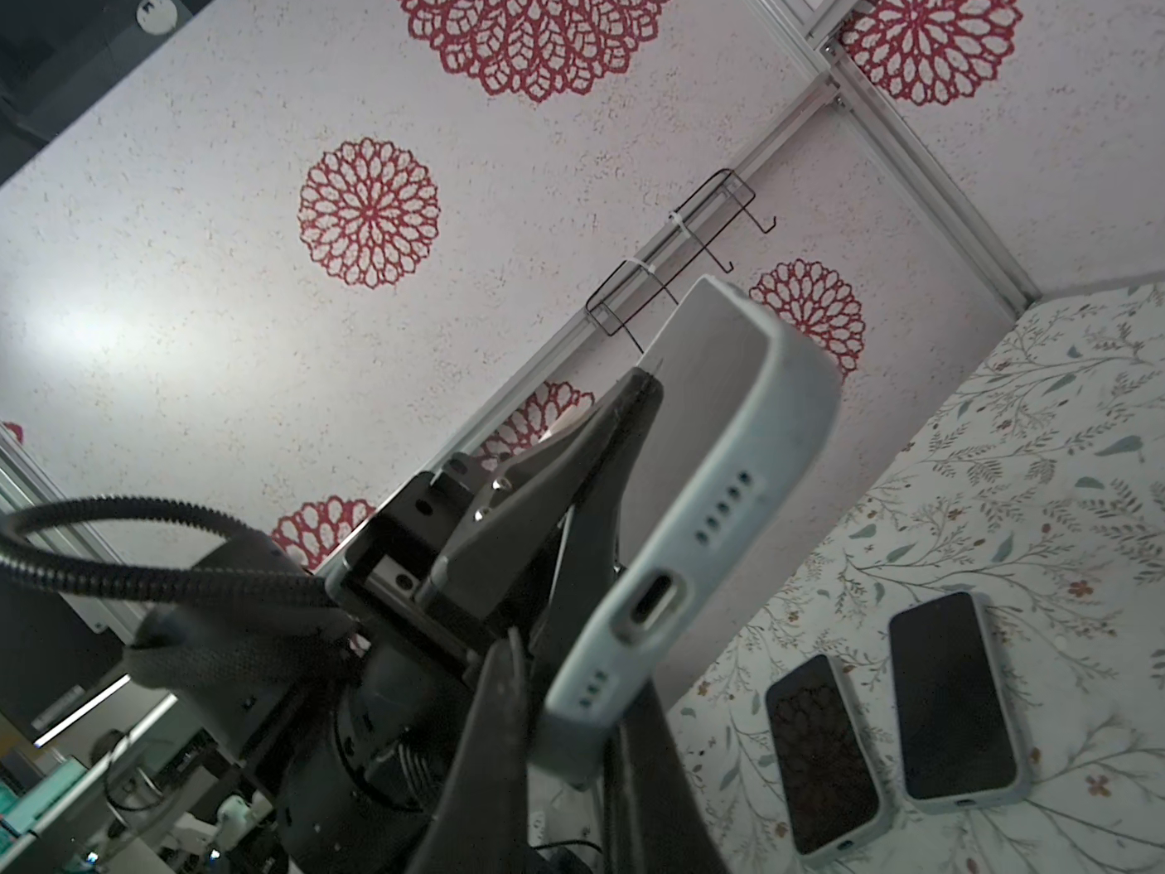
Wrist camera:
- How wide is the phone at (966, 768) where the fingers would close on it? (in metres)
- I'd say 0.069 m.
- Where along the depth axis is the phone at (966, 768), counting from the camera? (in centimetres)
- Estimated at 34.3 cm.
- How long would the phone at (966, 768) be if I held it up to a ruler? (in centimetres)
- It comes to about 13.9 cm.
